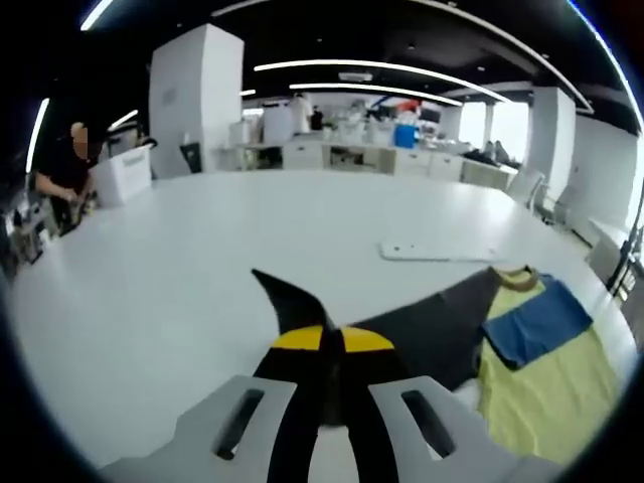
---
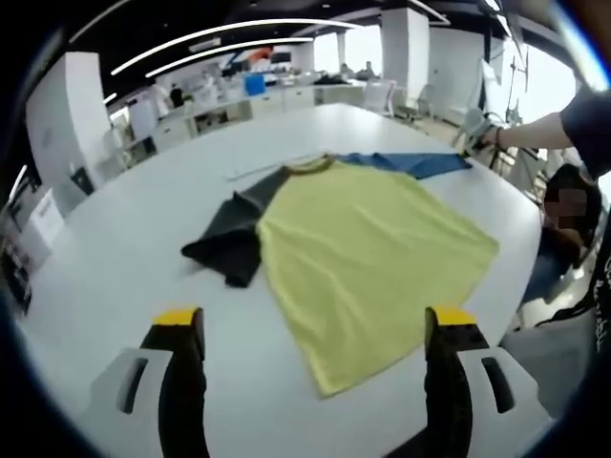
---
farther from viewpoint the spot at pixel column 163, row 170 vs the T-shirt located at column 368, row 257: The spot at pixel column 163, row 170
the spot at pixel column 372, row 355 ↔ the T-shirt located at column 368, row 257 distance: 13.4 cm
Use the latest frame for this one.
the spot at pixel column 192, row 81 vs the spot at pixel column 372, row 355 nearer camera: The spot at pixel column 372, row 355
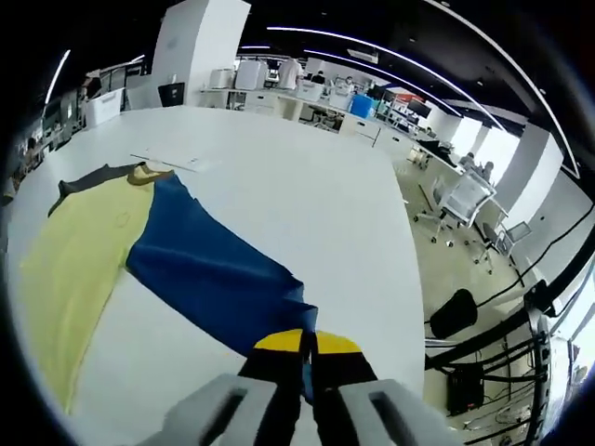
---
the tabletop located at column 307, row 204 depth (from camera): 33.3 cm
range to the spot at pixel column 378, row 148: 182.2 cm
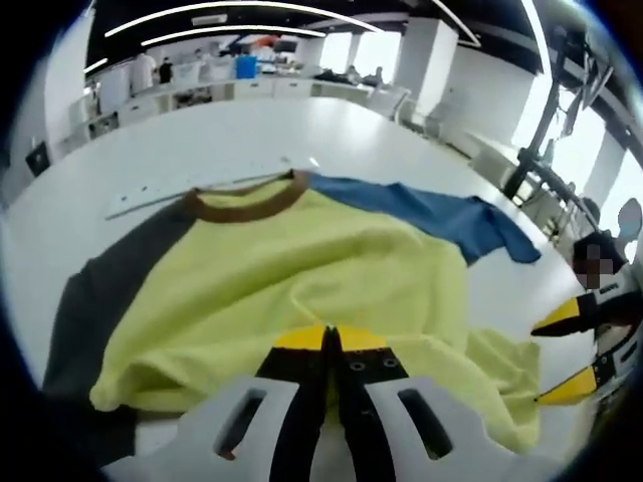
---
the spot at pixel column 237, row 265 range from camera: 13.9 cm
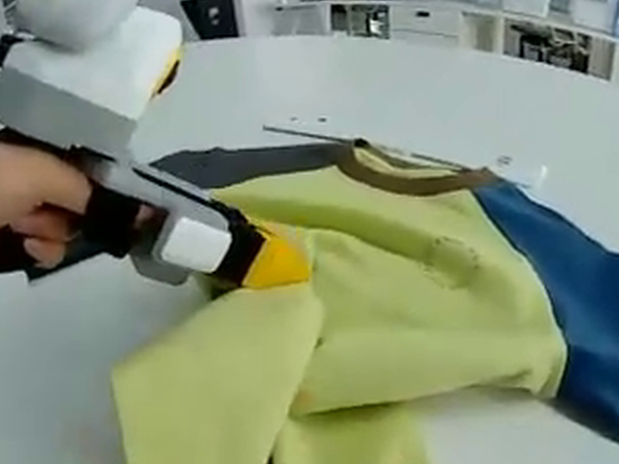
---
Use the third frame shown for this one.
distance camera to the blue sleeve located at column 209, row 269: 19.6 cm
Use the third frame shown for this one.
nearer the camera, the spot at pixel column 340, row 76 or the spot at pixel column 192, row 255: The spot at pixel column 192, row 255
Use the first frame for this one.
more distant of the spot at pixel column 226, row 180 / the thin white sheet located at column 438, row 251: The spot at pixel column 226, row 180
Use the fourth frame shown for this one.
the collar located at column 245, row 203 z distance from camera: 19.0 cm
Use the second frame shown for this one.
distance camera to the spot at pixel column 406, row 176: 40.2 cm
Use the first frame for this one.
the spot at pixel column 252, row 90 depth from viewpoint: 548.1 cm
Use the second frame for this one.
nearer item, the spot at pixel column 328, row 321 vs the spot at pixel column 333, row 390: The spot at pixel column 333, row 390
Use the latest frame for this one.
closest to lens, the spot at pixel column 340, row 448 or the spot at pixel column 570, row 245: The spot at pixel column 340, row 448
